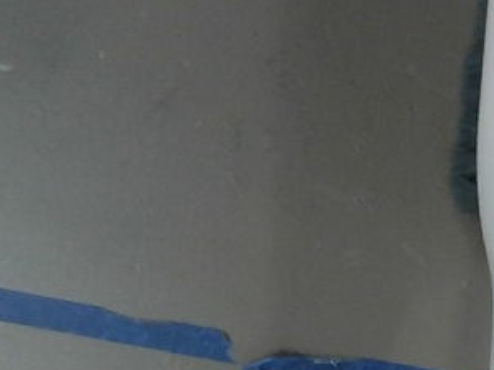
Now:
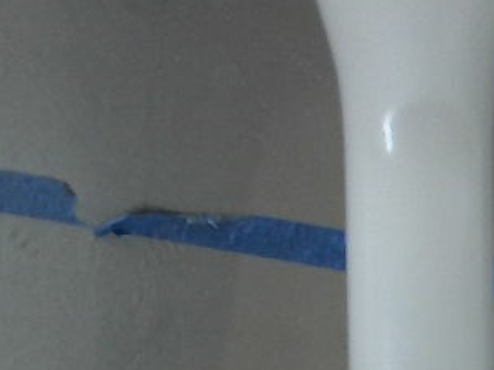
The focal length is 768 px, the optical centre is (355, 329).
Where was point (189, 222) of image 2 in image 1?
[315, 362]
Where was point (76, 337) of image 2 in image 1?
out of view
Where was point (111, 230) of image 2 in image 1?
[256, 367]
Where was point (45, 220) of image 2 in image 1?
[206, 359]
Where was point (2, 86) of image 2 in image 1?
[186, 263]
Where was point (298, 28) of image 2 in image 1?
[407, 227]
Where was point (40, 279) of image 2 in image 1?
out of view
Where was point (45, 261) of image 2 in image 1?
out of view
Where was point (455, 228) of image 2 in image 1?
out of view
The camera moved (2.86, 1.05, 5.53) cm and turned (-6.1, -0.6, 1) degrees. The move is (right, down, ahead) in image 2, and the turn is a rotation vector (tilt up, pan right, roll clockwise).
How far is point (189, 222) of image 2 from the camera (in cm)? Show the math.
Same point in image 1: (315, 362)
Lens distortion: small
With the camera's turn undone = (315, 362) rotated by (6.1, 0.6, -1) degrees = (323, 281)
Shift in x = 323 - 189 = 134 px
Pixels from centre = 323 - 355 = -32 px
Depth = (focal length × move right - pixels from centre × move ahead) / shift = (768 × 2.86 - (-32) × 5.53) / 134 = (2196.48 - (-176.96)) / 134 = 2373.44 / 134 = 17.7 cm
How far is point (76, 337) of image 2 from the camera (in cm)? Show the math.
Same point in image 1: out of view, so can't triangulate
Depth by eye ≈ 18.8 cm
